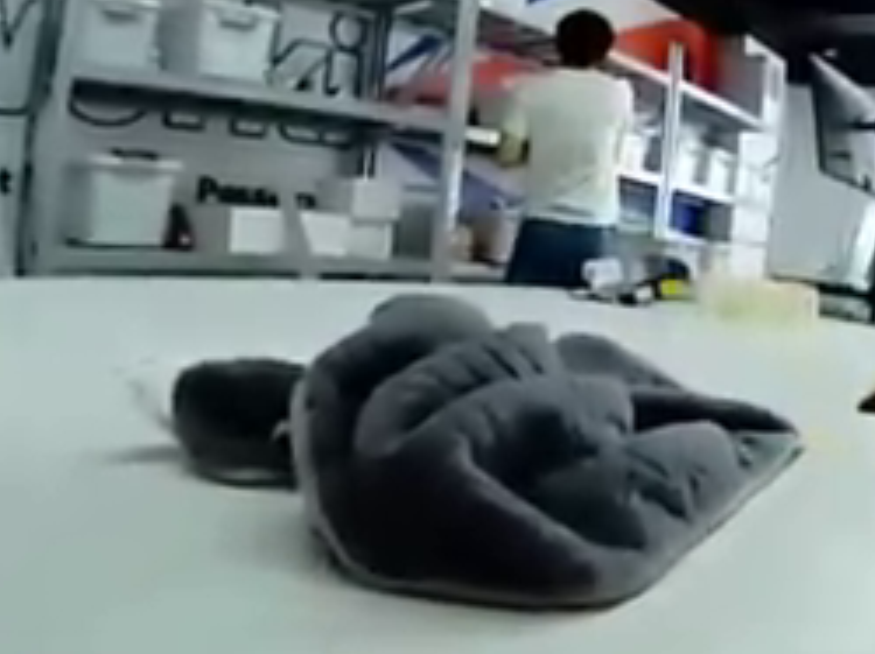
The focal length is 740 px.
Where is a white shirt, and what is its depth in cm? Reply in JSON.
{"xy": [568, 113], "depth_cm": 251.6}
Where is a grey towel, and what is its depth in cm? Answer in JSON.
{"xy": [491, 463], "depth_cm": 26.7}
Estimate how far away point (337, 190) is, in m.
2.800
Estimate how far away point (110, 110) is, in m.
2.513
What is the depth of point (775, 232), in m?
5.373
